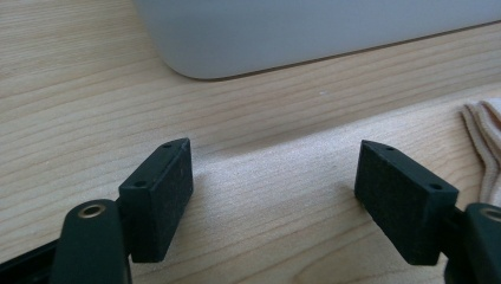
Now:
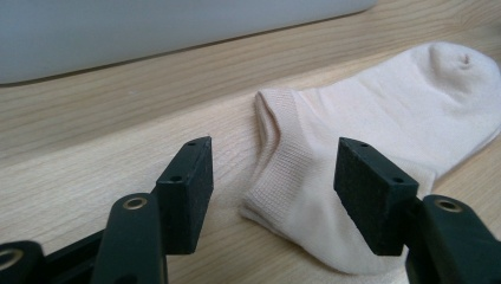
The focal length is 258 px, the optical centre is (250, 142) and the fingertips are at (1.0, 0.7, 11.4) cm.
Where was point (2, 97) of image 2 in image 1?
[209, 91]
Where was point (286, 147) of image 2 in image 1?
out of view
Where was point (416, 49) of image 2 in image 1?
out of view
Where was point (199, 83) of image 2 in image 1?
[389, 87]
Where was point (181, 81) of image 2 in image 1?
[370, 83]
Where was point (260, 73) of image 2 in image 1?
[458, 79]
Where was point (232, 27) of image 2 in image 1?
[425, 26]
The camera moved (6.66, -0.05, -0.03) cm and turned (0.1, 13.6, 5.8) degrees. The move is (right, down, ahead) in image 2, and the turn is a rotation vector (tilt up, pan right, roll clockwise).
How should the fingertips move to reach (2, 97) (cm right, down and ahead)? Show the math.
In image 1: (209, 91)
Lens distortion: small
With the camera's turn undone = (209, 91) rotated by (-0.1, -13.6, -5.8) degrees = (137, 96)
Parallax in x = 137 − 2 = 135 px
Pixels from centre = 137 − 250 = -113 px
Depth = (focal length × move right − pixels from centre × move ahead) / parallax = (258 × 6.66 − (-113) × (-0.03)) / 135 = (1718.28 − 3.39) / 135 = 1714.89 / 135 = 12.7 cm
Right of the camera = (x − centre x) × depth / focal length = (2 − 250) × 12.7 / 258 = -12.2 cm
Down from the camera = (y − centre y) × depth / focal length = (97 − 142) × 12.7 / 258 = -2.2 cm
Offset = (right, down, depth) − fingertips = (-12.2, -2.2, 12.7) − (1.0, 0.7, 11.4) = (-13.2, -2.9, 1.3) cm
Between the fingers? no
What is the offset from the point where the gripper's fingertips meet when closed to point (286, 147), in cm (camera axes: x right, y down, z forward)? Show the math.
In image 1: out of view, so can't triangulate
Estimated depth ≈ 12.0 cm
Right of the camera = (x − centre x) × depth / focal length = (286 − 250) × 12.0 / 258 = 1.7 cm
Down from the camera = (y − centre y) × depth / focal length = (147 − 142) × 12.0 / 258 = 0.2 cm
Offset = (right, down, depth) − fingertips = (1.7, 0.2, 12.0) − (1.0, 0.7, 11.4) = (0.7, -0.5, 0.6) cm
Between the fingers? maybe
